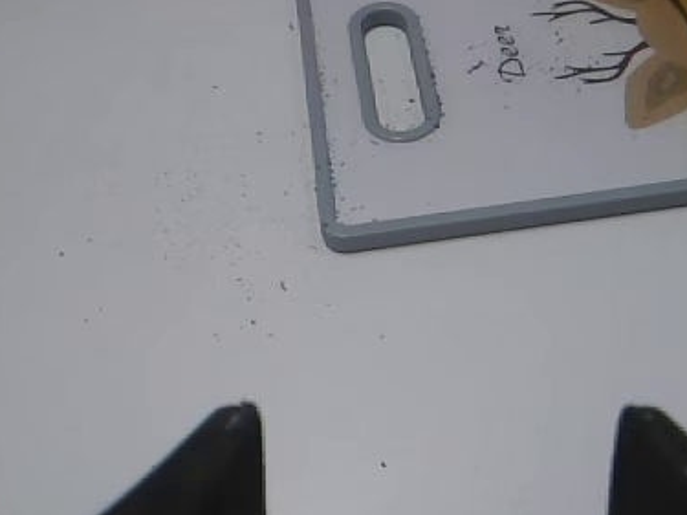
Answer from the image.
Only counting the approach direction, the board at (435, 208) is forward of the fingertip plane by 306 mm.
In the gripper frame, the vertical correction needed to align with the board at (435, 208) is 66 mm down.
